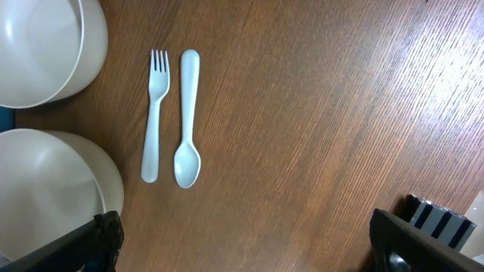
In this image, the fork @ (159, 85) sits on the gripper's left.
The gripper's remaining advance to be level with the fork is 215 millimeters.
